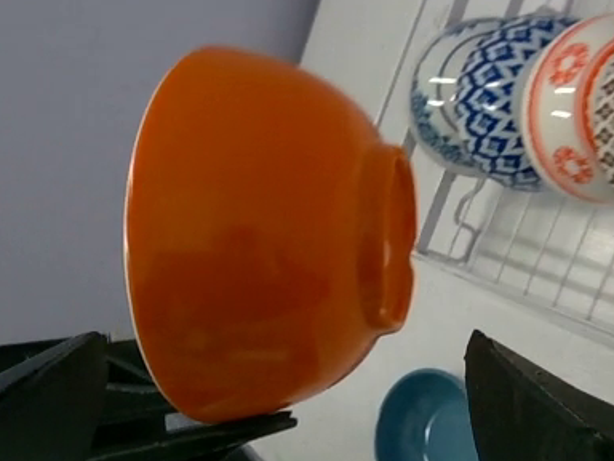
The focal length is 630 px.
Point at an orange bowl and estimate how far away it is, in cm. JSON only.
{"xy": [272, 213], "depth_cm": 15.5}
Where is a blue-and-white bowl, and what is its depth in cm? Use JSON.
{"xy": [496, 66], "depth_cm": 38.6}
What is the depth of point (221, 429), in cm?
19.2
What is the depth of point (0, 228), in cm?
77.2
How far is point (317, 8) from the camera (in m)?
0.889
